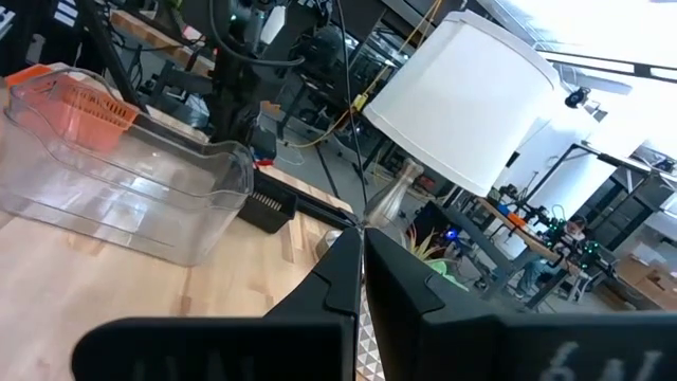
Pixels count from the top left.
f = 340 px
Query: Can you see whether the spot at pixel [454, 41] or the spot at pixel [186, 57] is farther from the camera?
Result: the spot at pixel [186, 57]
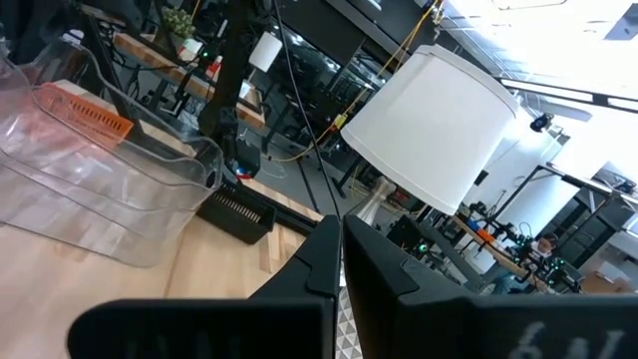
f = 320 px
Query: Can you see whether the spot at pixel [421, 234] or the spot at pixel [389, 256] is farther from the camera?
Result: the spot at pixel [421, 234]
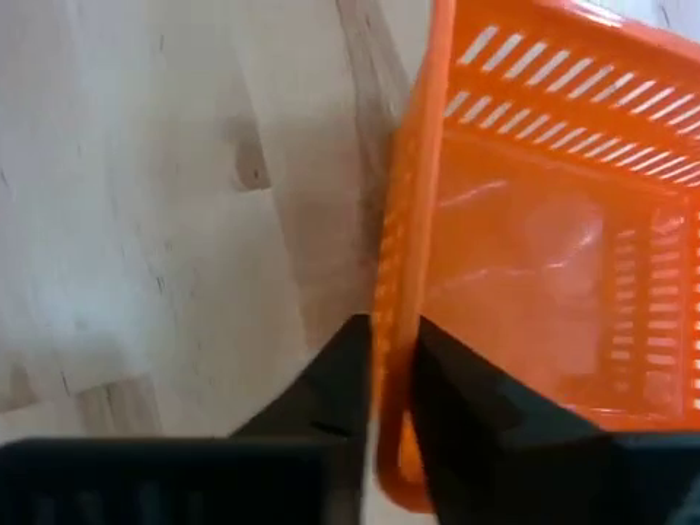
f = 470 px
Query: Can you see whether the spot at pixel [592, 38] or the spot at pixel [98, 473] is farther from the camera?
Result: the spot at pixel [592, 38]
